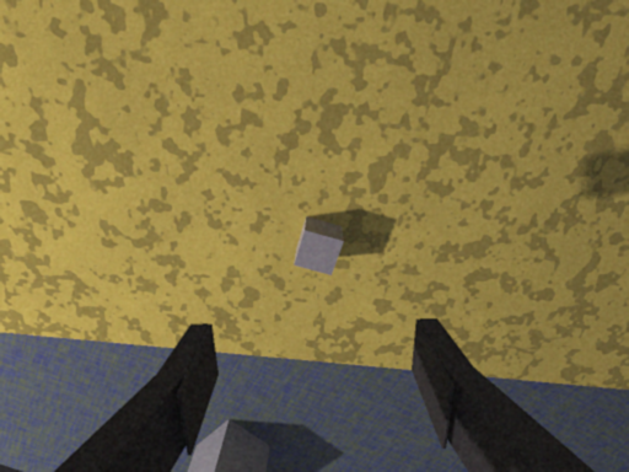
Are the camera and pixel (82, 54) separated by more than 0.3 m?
no

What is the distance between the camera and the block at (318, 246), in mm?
211 mm

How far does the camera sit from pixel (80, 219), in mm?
234 mm

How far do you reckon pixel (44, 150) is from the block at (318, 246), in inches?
6.9 in

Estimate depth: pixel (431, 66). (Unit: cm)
19.4 cm

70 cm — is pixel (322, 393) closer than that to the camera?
yes

